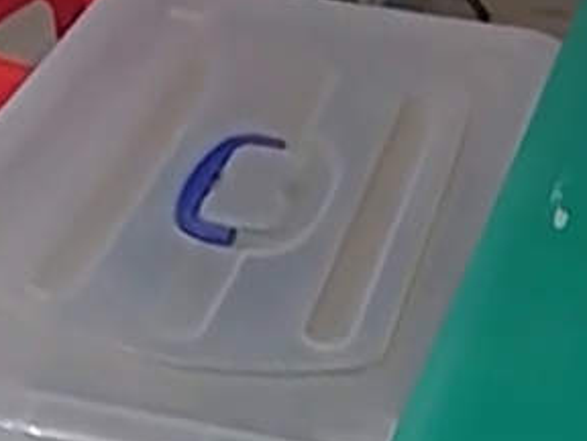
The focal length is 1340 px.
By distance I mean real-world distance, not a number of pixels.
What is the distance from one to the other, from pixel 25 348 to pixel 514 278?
0.373 m

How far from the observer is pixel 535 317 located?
3.395 ft

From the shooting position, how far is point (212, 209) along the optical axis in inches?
42.85

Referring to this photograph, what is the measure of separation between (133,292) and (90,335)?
0.211 feet

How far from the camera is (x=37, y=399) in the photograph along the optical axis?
0.915m

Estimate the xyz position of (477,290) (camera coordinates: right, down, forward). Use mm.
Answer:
(154, 58, 1107)

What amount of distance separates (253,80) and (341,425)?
472mm

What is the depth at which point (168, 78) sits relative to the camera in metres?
1.246

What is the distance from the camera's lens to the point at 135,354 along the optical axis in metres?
0.942

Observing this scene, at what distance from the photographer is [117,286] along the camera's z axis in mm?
1022

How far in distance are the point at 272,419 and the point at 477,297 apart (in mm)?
280

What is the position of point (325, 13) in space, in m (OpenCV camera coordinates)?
(0.033, -0.206, 1.356)

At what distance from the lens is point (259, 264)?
104.7 centimetres

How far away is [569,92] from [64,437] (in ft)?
1.315

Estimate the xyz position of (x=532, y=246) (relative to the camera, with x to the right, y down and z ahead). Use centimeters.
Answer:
(18.1, 1.9, 100.2)

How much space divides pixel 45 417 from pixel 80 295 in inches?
4.93

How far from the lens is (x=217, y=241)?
1.065m

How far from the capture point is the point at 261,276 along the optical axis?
1.046 meters
